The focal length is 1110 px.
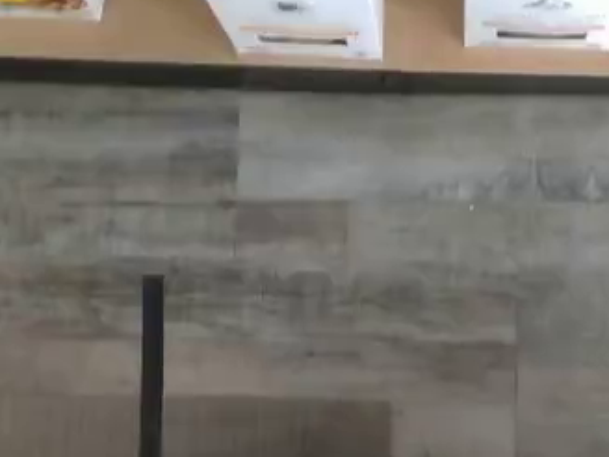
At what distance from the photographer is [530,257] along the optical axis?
3.125 ft

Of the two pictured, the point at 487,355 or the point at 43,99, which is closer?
the point at 487,355

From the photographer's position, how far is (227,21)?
862 mm

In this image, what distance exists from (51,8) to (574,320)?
0.499 metres

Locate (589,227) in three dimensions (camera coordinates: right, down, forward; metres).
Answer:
(0.246, -0.002, 0.951)

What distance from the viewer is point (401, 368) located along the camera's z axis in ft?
3.121

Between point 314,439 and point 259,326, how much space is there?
10.9 cm

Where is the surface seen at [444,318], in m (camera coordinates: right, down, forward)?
(0.120, 0.077, 0.953)

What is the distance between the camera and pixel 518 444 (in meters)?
0.926

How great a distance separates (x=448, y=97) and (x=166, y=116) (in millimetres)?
250

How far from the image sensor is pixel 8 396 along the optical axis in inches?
39.09

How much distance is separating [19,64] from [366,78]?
29.2 centimetres

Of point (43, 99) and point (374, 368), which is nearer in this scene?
point (374, 368)

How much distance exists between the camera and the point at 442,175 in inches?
38.42

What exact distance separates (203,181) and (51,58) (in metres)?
0.158

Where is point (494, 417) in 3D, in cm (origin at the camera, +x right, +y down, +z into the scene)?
(16.1, 16.0, 93.3)

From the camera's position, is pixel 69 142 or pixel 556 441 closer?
pixel 556 441

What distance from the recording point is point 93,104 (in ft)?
3.372

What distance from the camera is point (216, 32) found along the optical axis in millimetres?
945

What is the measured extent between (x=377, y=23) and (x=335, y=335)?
0.271 m

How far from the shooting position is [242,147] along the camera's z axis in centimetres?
100.4
